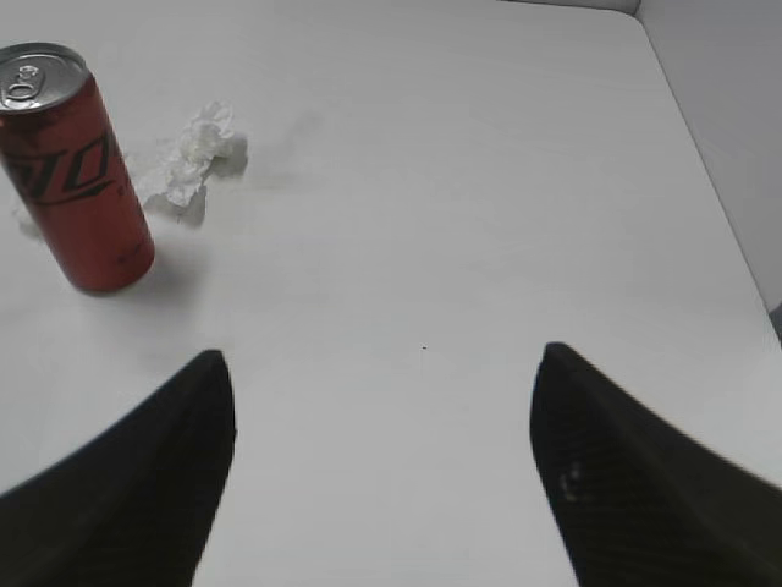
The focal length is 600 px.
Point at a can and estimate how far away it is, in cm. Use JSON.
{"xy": [75, 170], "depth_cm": 29.5}
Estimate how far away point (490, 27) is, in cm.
60.0
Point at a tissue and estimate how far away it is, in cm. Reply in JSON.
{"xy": [190, 159], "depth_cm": 43.0}
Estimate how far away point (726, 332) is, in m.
0.39
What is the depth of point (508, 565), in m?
0.29
